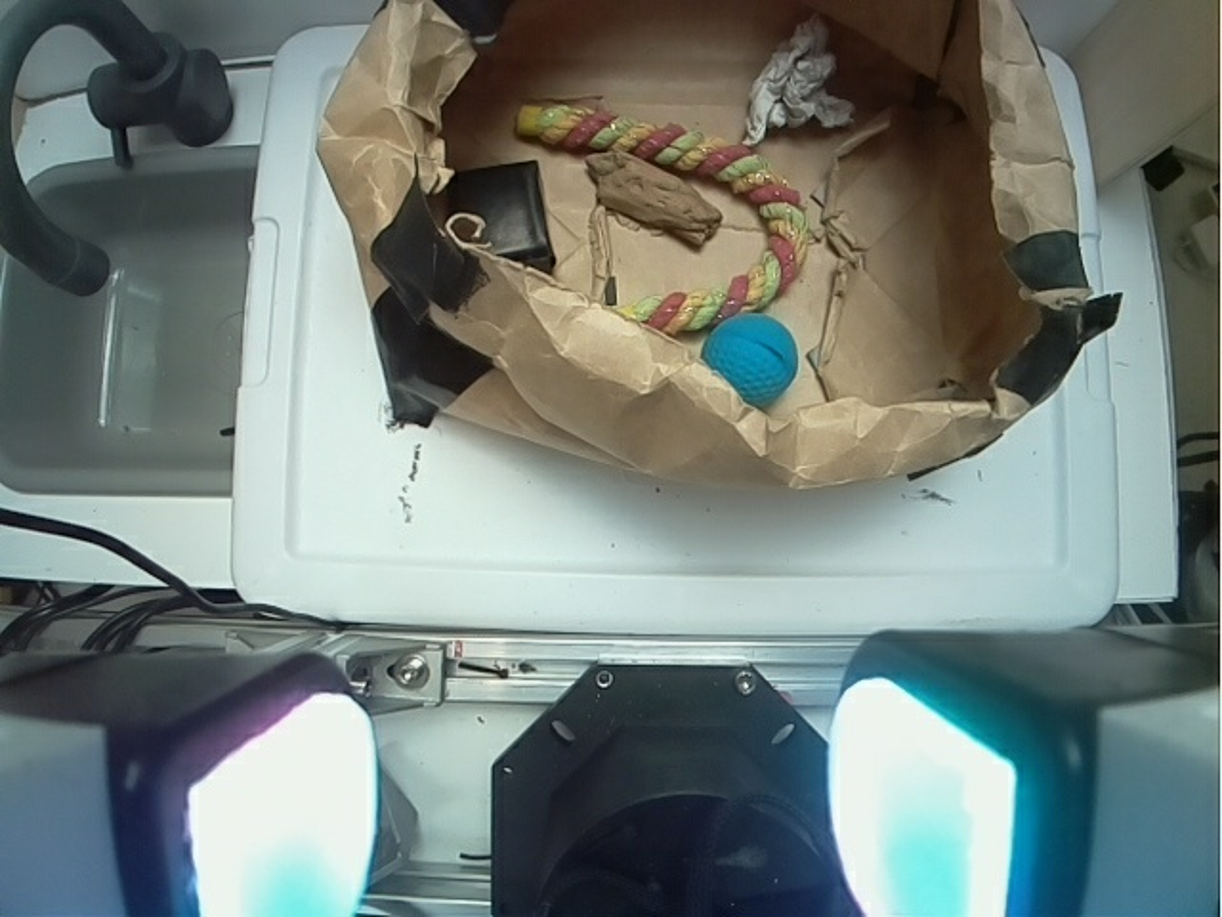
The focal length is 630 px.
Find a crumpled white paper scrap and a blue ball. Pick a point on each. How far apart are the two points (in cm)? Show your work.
Crumpled white paper scrap: pixel (795, 81), depth: about 26.7 cm
Blue ball: pixel (751, 358), depth: about 26.0 cm
Difference across the image: about 12.7 cm
Depth difference = 26.7 - 26.0 = 0.7 cm
Total distance = sqrt(difference across the image^2 + depth difference^2) = sqrt(12.7^2 + 0.7^2) = 12.7 cm
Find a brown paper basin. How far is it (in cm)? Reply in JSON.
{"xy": [571, 363], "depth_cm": 17.4}
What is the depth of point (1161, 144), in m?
0.238
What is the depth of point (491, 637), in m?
0.281
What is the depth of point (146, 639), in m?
0.289
